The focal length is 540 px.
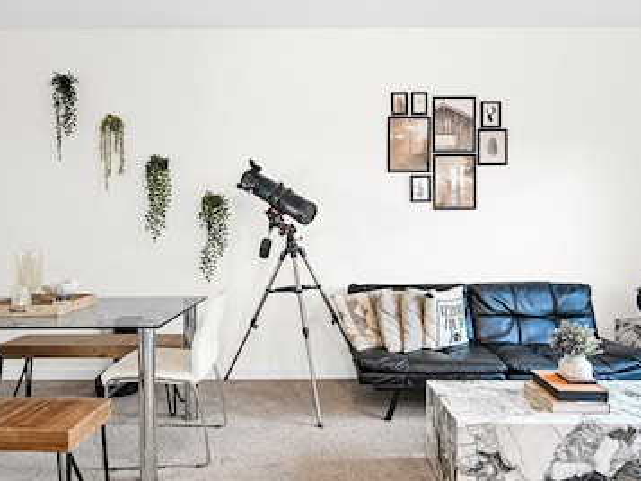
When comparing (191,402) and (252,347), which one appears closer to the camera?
(191,402)

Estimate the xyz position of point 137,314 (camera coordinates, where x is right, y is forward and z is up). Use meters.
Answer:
(-0.90, 2.65, -0.37)

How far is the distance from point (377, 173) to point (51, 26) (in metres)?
2.79

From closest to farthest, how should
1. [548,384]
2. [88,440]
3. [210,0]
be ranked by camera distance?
[548,384] → [88,440] → [210,0]

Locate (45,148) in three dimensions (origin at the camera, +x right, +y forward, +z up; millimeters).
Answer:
(-2187, 4246, 736)

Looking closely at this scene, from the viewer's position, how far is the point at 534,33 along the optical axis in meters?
4.32

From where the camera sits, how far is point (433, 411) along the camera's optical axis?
2.67 m

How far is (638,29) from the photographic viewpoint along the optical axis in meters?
4.34

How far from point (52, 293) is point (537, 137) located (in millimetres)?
3680

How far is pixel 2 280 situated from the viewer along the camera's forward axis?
168 inches

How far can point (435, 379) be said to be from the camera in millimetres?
3295

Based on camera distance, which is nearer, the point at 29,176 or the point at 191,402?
the point at 191,402

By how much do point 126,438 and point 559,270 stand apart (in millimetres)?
3406

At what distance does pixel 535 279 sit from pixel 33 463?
3679 mm

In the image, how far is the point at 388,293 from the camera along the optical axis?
12.4 ft

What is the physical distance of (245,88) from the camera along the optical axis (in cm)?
428

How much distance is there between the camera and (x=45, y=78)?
4.23 m

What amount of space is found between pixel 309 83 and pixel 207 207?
4.18 feet

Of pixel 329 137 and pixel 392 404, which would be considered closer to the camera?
pixel 392 404

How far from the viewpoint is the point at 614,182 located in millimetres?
4369

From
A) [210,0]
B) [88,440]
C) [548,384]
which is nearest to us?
[548,384]

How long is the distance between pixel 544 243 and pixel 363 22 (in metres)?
2.25

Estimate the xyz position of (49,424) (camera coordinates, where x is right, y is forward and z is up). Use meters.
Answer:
(-1.01, 2.00, -0.68)
